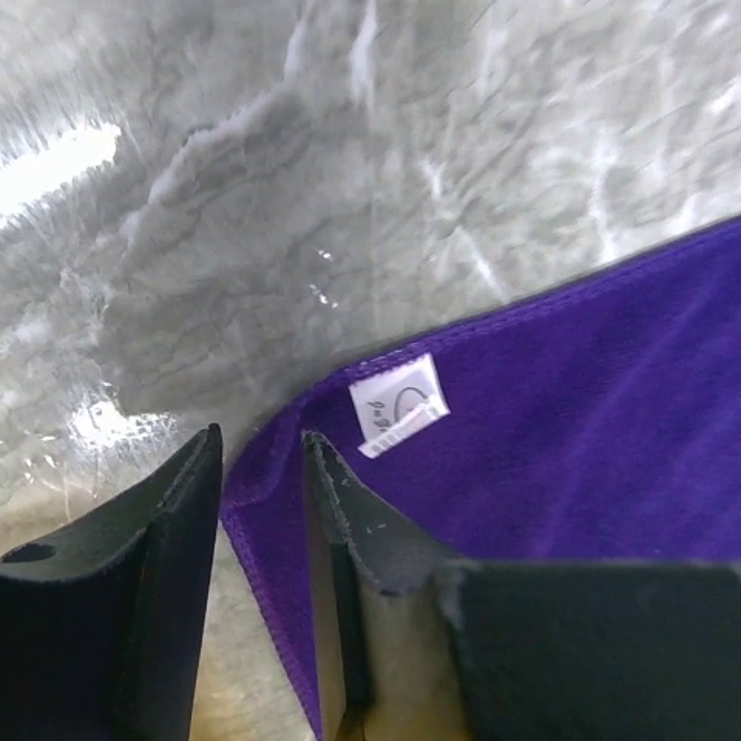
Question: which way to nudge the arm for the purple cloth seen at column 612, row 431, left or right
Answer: right

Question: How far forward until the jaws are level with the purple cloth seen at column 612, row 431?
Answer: 1.1 in

